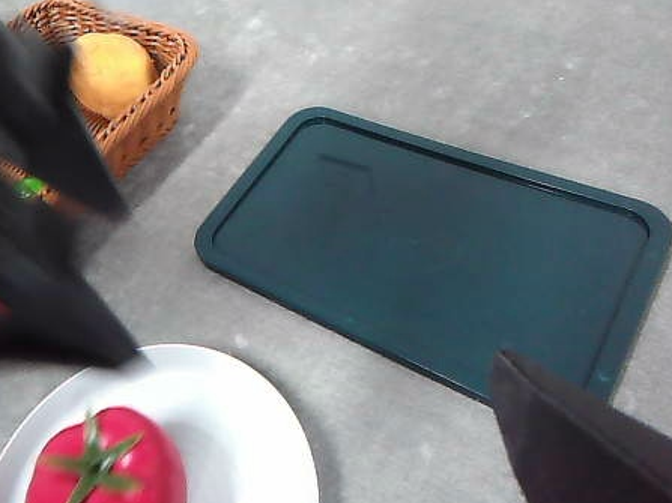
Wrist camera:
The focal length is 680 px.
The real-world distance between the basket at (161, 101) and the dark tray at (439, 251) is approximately 22 cm.
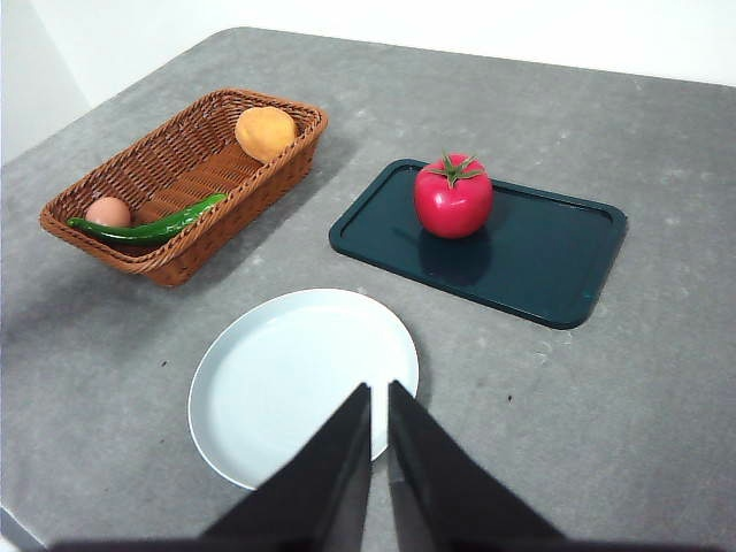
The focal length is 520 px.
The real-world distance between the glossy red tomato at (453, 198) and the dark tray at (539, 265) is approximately 10 cm.
